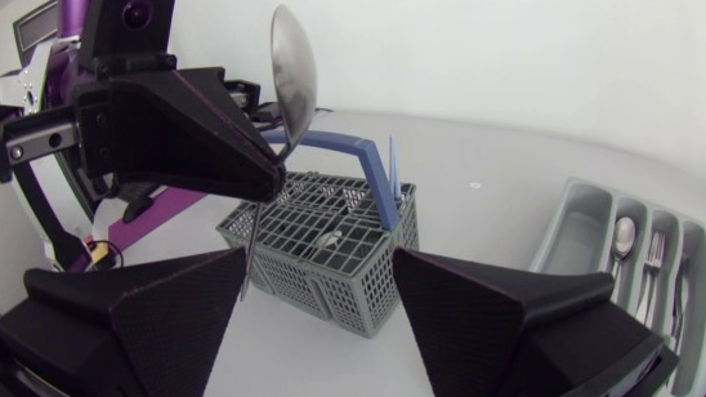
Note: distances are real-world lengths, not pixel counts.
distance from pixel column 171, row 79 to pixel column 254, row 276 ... 33.3 cm
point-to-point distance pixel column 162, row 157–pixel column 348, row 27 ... 89.2 cm
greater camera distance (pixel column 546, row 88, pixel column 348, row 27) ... pixel column 348, row 27
